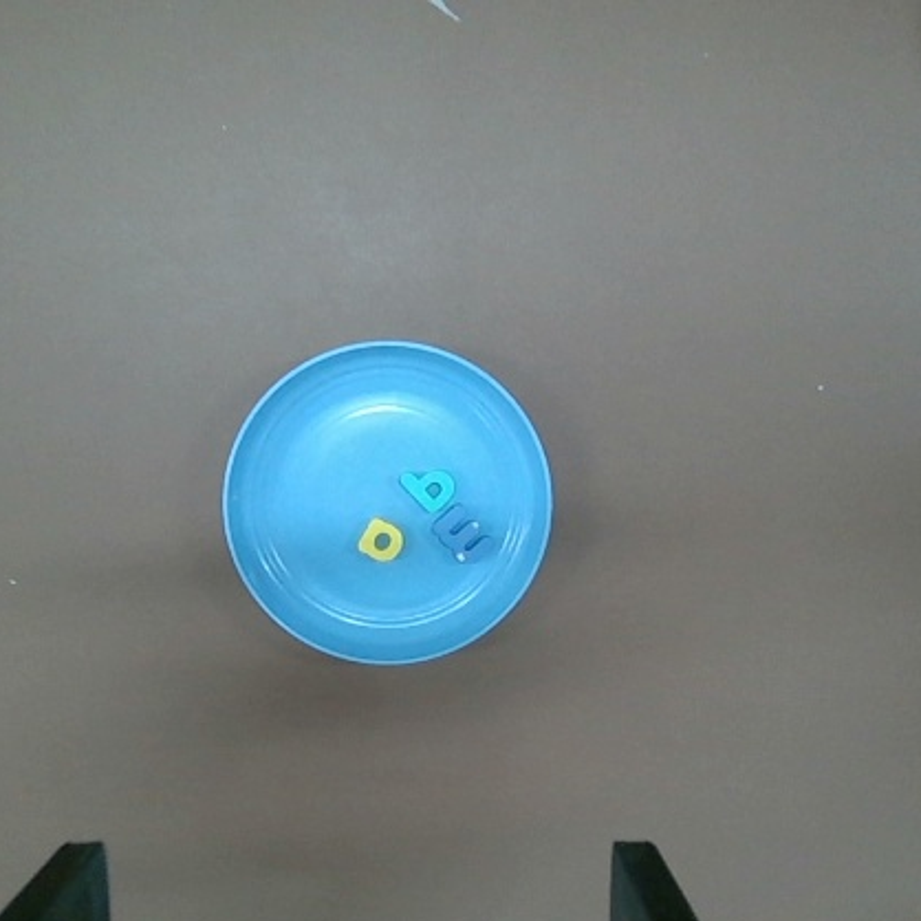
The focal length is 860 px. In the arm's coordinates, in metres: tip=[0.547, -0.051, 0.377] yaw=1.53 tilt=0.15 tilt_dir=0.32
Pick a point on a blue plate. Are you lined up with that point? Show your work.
Blue plate: pixel (388, 483)
Going straight down, the gripper lands at: (367, 501)
Offset right in the image ≈ 0.014 m
Offset up in the image ≈ 0.012 m
Image right, in the arm's axes = (cos(yaw), sin(yaw)) = (cos(1.53), sin(1.53)) = (0.041, 0.999)
Image up, in the arm's axes = (-sin(yaw), cos(yaw)) = (-0.999, 0.041)
Move = offset right × image right + offset up × image up = 0.014 × (0.041, 0.999) + 0.012 × (-0.999, 0.041) = (-0.011, 0.014) m
Goal = tip + move = (0.547, -0.051) + (-0.011, 0.014) = (0.536, -0.037) m
Length of the move = √((-0.011)² + 0.014²) = 0.018 m
Lined up (within 0.02 m)? 0.018 < 0.02, so yes
